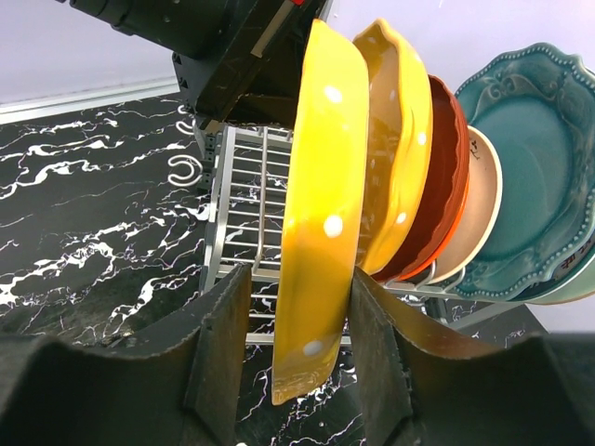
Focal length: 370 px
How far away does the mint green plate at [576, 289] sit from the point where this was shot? ~0.261 m
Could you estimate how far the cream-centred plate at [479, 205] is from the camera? ~0.276 m
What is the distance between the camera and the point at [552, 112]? ~0.255 m
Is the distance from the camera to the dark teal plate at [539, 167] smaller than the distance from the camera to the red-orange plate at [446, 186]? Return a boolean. False
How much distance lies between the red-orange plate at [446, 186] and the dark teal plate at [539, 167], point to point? ~0.092 m
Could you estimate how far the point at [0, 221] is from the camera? ~0.445 m
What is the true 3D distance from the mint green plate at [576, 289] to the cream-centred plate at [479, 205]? ~0.090 m
